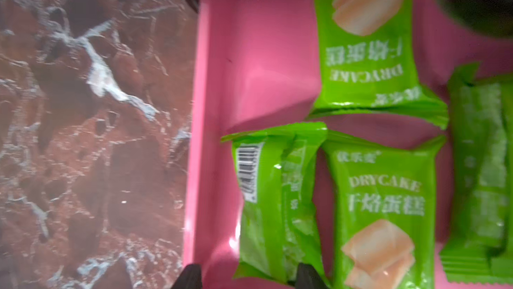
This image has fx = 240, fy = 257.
Estimate the green cookie packet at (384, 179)'s position minus the fingertip point, component-wise along the camera axes x right, y up, z backward, in centimetres.
(5.8, 3.6, -0.5)
